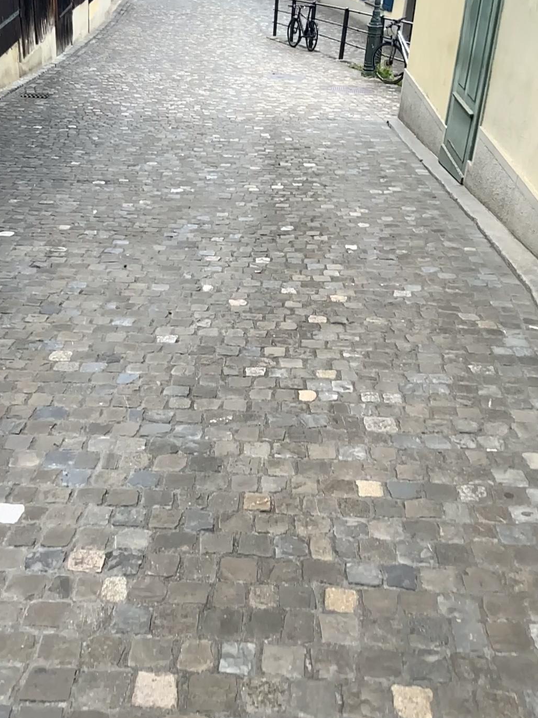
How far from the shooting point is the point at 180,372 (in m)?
3.30

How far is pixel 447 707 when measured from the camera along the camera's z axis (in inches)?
71.7

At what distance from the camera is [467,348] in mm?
3634

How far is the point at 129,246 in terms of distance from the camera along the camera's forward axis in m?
4.80

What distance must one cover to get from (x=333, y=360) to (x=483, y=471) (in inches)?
36.7

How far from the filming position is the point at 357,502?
2523mm

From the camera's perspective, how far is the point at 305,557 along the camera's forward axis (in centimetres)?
227

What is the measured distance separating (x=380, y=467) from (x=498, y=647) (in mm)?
803

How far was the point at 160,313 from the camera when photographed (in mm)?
3868

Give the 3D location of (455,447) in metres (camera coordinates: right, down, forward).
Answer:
(0.62, 0.29, 2.84)

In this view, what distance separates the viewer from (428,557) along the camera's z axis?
2290 millimetres

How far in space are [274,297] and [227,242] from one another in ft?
3.13

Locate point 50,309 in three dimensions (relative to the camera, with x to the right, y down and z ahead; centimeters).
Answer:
(-102, -23, 386)

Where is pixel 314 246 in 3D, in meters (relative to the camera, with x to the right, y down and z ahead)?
(0.27, -0.66, 4.93)

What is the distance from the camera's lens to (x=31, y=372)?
3231mm
